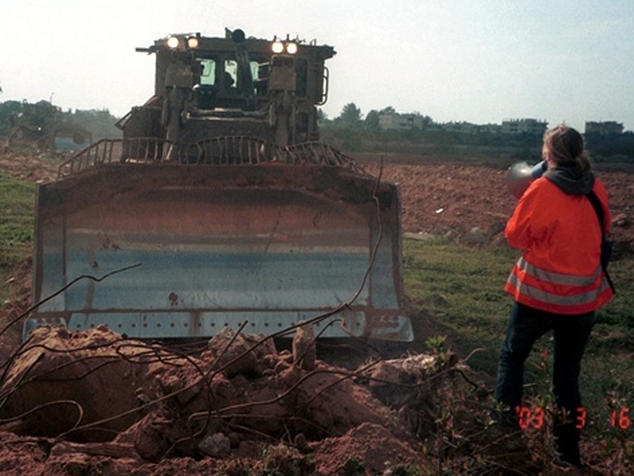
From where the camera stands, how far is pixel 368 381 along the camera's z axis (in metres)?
5.01

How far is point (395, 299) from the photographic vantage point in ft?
22.0

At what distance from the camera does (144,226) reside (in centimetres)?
684

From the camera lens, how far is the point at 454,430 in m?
4.09

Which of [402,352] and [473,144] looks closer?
[402,352]

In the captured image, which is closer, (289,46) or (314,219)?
(314,219)

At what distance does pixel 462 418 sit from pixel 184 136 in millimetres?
5349

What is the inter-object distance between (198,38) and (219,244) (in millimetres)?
4266

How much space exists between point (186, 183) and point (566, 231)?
317cm

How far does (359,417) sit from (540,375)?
7.92 ft

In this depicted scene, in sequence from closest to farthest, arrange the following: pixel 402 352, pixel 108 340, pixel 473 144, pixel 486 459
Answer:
pixel 486 459
pixel 108 340
pixel 402 352
pixel 473 144

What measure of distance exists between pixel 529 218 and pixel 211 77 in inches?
262

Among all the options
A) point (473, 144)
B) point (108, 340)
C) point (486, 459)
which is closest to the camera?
point (486, 459)

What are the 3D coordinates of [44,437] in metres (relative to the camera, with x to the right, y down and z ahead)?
(-1.40, 1.03, 4.56)

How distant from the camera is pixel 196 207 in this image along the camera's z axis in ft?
22.6

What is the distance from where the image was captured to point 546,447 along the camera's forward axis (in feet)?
14.2

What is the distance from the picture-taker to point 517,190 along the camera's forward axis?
199 inches

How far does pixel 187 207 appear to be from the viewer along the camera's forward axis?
6.89m

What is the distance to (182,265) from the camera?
267 inches

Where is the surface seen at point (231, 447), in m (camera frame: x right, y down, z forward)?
(-0.41, 1.01, 4.28)

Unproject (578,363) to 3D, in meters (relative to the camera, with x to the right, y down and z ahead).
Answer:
(1.42, 0.68, 4.85)

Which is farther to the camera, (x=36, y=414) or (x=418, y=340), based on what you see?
(x=418, y=340)

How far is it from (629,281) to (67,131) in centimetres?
3351
